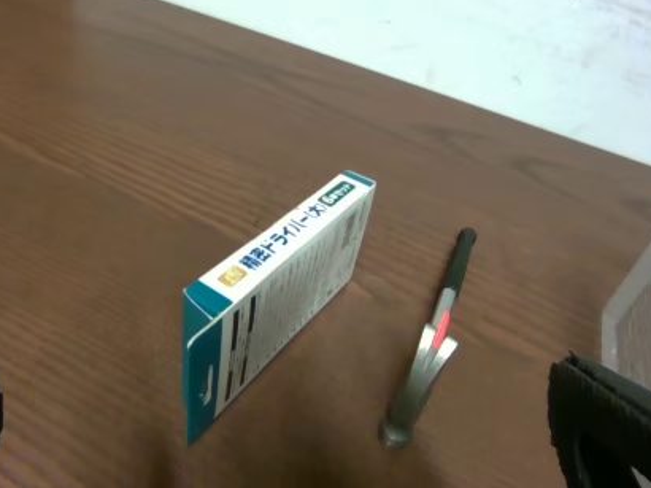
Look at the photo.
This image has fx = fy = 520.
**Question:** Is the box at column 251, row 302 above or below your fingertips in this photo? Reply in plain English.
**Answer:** The box at column 251, row 302 appears above the fingertips in the photo.

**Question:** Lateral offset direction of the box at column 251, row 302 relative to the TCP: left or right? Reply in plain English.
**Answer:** Horizontally, the box at column 251, row 302 is offset from the gripper to the left.

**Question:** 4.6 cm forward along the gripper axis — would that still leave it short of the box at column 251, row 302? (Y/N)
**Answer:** Y

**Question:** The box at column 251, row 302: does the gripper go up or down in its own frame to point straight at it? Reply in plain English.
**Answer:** To aim directly at the box at column 251, row 302, the end effector must shift, in its own frame, down.

